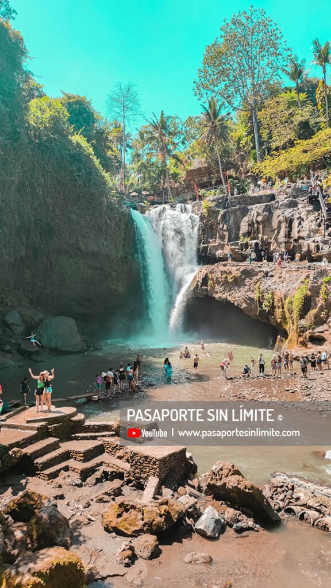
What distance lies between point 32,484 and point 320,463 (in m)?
7.94

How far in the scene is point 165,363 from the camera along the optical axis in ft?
64.8

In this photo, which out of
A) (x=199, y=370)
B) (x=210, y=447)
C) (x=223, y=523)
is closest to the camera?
(x=223, y=523)

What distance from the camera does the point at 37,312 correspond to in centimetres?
2895

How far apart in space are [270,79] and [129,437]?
1721 inches

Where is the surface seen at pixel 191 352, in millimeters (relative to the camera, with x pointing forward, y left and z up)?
(26547, -1953, -4358)

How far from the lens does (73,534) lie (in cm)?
689

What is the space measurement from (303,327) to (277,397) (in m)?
8.11

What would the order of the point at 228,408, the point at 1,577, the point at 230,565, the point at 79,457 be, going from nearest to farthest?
the point at 1,577
the point at 230,565
the point at 79,457
the point at 228,408

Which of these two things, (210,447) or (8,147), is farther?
(8,147)

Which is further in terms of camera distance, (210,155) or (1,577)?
(210,155)

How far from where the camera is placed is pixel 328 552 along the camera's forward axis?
6.69m

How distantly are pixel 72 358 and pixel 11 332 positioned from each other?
16.2 ft

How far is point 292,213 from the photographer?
29.9 metres

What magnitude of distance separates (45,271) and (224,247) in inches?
647

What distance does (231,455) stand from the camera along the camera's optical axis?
11.1 metres

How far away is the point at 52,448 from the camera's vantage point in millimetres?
10008

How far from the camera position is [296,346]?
2316cm

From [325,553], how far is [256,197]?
32892 mm

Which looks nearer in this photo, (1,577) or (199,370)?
(1,577)

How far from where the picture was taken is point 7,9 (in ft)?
87.6

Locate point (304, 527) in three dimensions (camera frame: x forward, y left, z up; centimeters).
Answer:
(754, -296, -495)

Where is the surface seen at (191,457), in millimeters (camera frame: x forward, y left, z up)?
(10008, -720, -4621)
